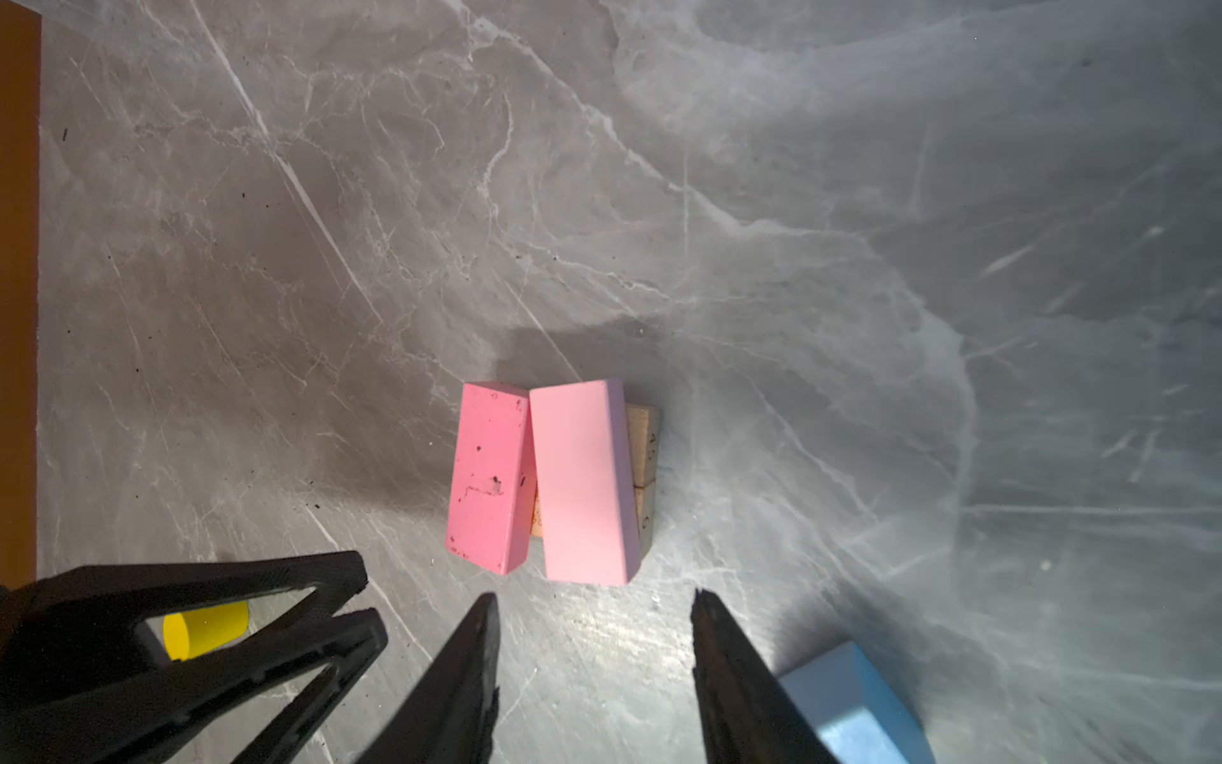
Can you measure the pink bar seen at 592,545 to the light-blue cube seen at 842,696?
7.6cm
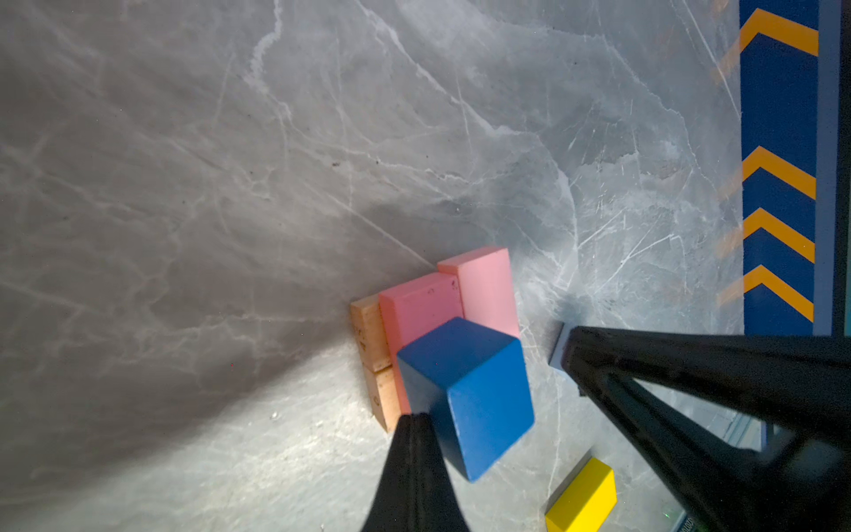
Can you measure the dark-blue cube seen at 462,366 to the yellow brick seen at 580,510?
19.8cm
